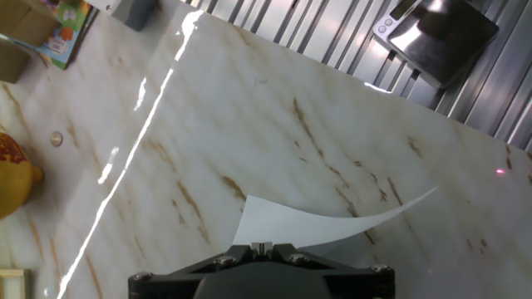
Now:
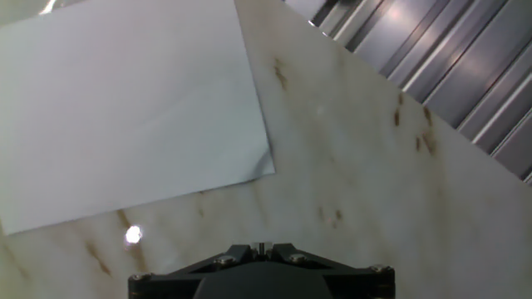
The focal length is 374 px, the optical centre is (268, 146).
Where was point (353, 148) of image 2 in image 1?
[482, 190]
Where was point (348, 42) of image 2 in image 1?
[459, 117]
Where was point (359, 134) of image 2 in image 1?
[484, 179]
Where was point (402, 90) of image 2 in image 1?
[507, 143]
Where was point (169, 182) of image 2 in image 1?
[346, 237]
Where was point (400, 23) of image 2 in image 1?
[493, 99]
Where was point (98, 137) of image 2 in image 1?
[289, 213]
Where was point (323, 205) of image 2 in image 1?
[469, 237]
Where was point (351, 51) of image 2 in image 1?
[462, 123]
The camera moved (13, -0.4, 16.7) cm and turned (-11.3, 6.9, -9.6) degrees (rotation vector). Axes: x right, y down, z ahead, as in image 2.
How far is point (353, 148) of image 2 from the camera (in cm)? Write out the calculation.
Match in image 1: (482, 190)
Lens distortion: small
Without the rotation = (482, 190) rotated by (11.3, -6.9, 9.6) degrees = (420, 145)
Shift in x = 420 - 353 = 67 px
Pixels from centre = 420 - 268 = 152 px
Depth = (focal length * move right - pixels from centre * move ahead) / shift = (374 * 13 - 152 * 16.7) / 67 = (4862 - 2538.4) / 67 = 2323.6 / 67 = 34.7 cm
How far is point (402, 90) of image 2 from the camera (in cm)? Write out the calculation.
Match in image 1: (507, 143)
Lens distortion: small
Without the rotation = (507, 143) rotated by (11.3, -6.9, 9.6) degrees = (453, 106)
Shift in x = 453 - 402 = 51 px
Pixels from centre = 453 - 268 = 185 px
Depth = (focal length * move right - pixels from centre * move ahead) / shift = (374 * 13 - 185 * 16.7) / 51 = (4862 - 3089.5) / 51 = 1772.5 / 51 = 34.8 cm
